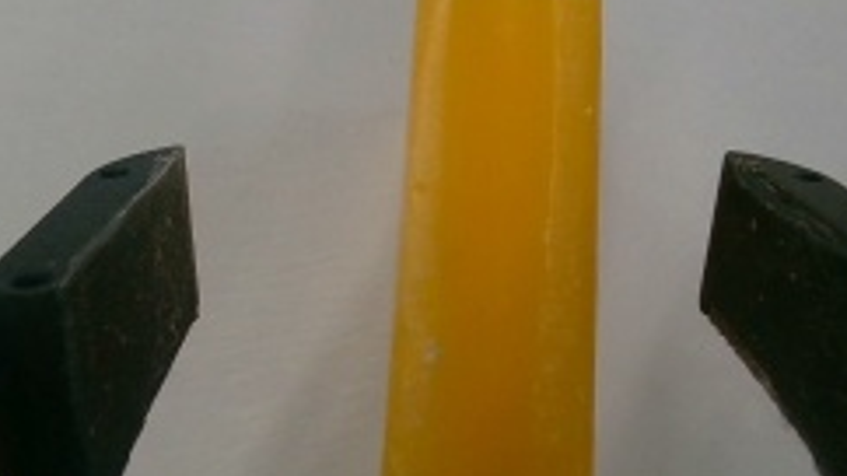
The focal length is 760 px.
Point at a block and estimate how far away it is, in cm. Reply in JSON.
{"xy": [498, 323], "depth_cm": 10.6}
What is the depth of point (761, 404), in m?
0.173
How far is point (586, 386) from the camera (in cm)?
10.6
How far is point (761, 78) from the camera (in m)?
0.188
